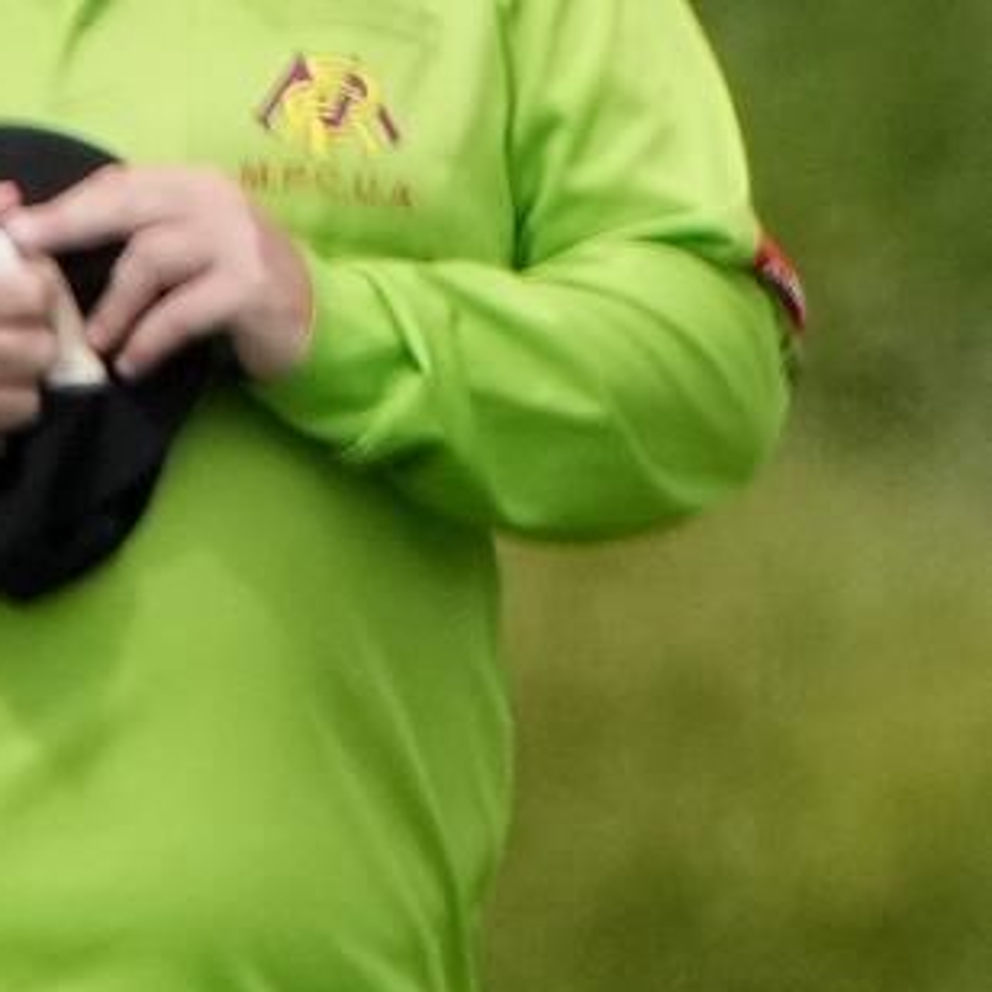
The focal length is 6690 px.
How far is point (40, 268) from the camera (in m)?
3.036
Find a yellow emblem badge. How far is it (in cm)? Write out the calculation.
Position in the image: (330, 104)
Edge pixels: (268, 98), (394, 117)
Apparent size = √((394 - 268)² + (117 - 98)²) = 127 px
True size ≈ 6.0 cm
Depth = focal length × true size / apparent size = 6690 × 6.0 / 127 = 316.1 cm
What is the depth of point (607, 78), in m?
3.220
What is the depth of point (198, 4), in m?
3.171
